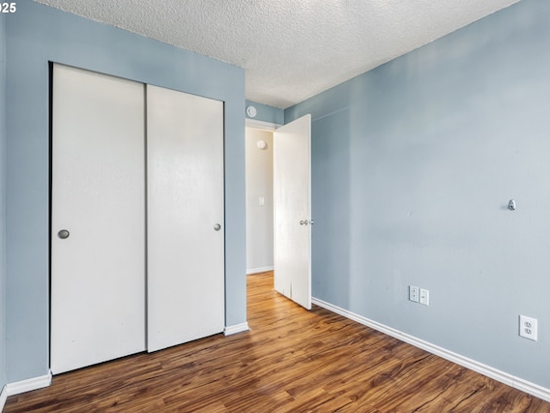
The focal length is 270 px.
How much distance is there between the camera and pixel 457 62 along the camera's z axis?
185 cm

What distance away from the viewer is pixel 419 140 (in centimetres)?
207

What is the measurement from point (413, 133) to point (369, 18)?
0.88 meters

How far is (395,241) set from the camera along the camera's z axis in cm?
224

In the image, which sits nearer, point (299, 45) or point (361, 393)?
point (361, 393)

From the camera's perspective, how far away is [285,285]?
3179 millimetres

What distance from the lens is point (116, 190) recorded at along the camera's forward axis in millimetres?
1903

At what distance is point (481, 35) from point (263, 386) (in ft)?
8.55

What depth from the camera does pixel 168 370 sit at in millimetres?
1815

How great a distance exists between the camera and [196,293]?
2.19m

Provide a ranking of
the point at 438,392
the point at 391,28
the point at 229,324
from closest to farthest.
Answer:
the point at 438,392 < the point at 391,28 < the point at 229,324

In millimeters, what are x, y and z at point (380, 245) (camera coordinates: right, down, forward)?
(927, 340, 2365)

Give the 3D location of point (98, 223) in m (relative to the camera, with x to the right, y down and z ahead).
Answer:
(-1.17, 0.12, 1.84)

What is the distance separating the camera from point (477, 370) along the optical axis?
174 centimetres

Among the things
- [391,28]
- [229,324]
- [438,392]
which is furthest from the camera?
[229,324]

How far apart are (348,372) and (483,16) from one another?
8.05ft

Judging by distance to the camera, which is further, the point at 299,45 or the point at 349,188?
the point at 349,188

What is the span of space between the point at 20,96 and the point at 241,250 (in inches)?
69.1

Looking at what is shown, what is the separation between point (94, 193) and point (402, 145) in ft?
7.55

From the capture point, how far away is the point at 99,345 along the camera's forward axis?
184 centimetres

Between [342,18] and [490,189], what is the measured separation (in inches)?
57.1

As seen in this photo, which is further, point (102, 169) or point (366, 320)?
point (366, 320)

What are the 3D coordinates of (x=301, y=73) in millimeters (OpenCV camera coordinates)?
(250, -1257, 2577)
